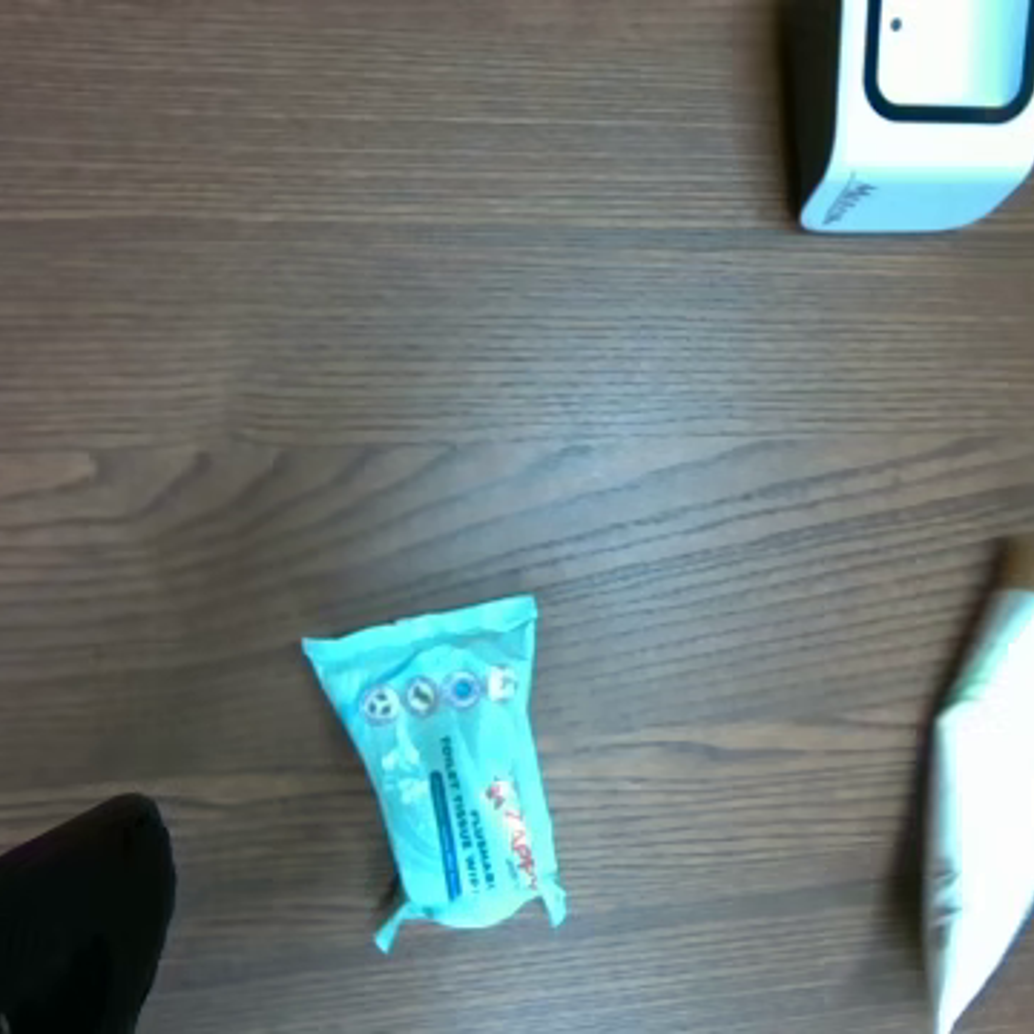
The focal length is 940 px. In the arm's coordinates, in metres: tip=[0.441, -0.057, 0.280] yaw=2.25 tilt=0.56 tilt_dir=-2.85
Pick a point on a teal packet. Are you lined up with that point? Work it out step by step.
Teal packet: pixel (426, 676)
Going straight down, the gripper lands at: (482, 647)
Offset right in the picture ~ -0.021 m
Offset up in the picture ~ -0.010 m
Picture right, in the arm's axes = (cos(yaw), sin(yaw)) = (cos(2.25), sin(2.25)) = (-0.628, 0.778)
Picture up, in the arm's axes = (-sin(yaw), cos(yaw)) = (-0.778, -0.628)
Move = offset right * picture right + offset up * picture up = -0.021 * (-0.628, 0.778) + (-0.010) * (-0.778, -0.628) = (0.021, -0.010) m
Goal = tip + move = (0.441, -0.057) + (0.021, -0.010) = (0.462, -0.067) m
Distance to move = sqrt(0.021**2 + (-0.010)**2) = 0.023 m
Lined up (within 0.02 m)? 0.023 >= 0.02, so no
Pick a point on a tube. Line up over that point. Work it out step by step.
Tube: pixel (1021, 751)
Going straight down, the gripper lands at: (482, 647)
Offset right in the picture ~ 0.224 m
Offset up in the picture ~ -0.046 m
Picture right, in the arm's axes = (cos(yaw), sin(yaw)) = (cos(2.25), sin(2.25)) = (-0.628, 0.778)
Picture up, in the arm's axes = (-sin(yaw), cos(yaw)) = (-0.778, -0.628)
Move = offset right * picture right + offset up * picture up = 0.224 * (-0.628, 0.778) + (-0.046) * (-0.778, -0.628) = (-0.105, 0.203) m
Goal = tip + move = (0.441, -0.057) + (-0.105, 0.203) = (0.336, 0.146) m
Distance to move = sqrt((-0.105)**2 + 0.203**2) = 0.229 m
Lined up to begin with (within 0.02 m)? 0.229 >= 0.02, so no
